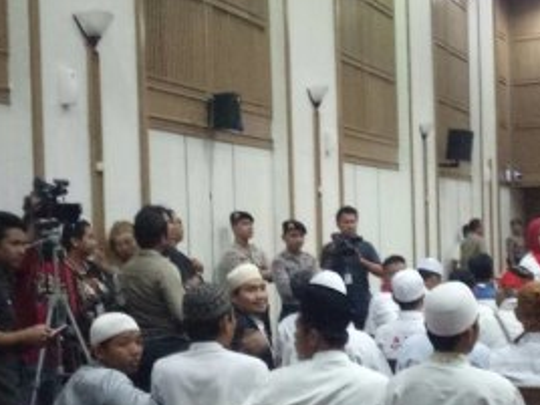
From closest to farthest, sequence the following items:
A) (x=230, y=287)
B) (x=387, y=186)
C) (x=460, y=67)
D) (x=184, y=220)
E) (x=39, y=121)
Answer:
(x=230, y=287) → (x=39, y=121) → (x=184, y=220) → (x=387, y=186) → (x=460, y=67)

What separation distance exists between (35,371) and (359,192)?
580cm

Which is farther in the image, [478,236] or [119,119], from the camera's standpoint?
[478,236]

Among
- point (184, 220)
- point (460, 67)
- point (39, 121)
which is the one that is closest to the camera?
point (39, 121)

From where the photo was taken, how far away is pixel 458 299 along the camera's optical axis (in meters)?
2.67

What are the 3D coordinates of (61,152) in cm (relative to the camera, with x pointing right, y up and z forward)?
(-121, 29, 560)

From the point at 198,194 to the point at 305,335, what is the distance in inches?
169

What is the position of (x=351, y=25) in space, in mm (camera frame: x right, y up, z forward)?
(825, 1778, 9494)

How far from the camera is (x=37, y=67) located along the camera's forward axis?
546 cm

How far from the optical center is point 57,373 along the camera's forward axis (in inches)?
168

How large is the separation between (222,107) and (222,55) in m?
0.58

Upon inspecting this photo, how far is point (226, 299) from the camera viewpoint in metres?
3.04

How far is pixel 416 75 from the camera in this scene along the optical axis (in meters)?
11.2

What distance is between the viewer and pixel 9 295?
12.5ft

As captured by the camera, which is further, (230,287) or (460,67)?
(460,67)

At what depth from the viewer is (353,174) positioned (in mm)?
9420

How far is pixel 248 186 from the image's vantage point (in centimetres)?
768

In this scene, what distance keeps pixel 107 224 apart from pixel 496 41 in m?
9.72

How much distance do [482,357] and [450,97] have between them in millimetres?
8880

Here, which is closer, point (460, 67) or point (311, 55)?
point (311, 55)

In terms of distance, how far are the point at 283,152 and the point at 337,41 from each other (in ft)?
5.11

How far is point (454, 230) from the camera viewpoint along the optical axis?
39.4ft

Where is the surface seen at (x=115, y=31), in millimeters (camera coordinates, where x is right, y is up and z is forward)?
(-988, 1101, 6193)
